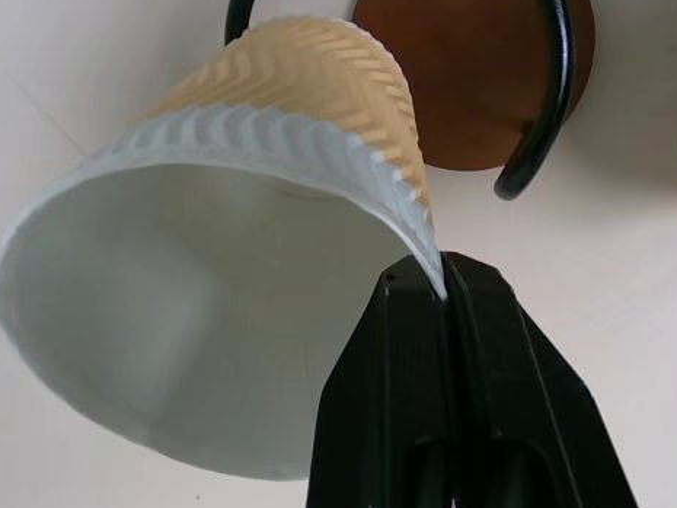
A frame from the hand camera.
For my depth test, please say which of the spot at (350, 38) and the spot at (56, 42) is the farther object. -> The spot at (56, 42).
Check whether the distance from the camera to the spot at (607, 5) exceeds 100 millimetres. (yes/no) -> Yes.
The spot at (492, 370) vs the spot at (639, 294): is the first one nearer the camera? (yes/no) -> Yes.
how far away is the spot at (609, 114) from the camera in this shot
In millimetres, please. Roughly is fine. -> Around 243 millimetres.
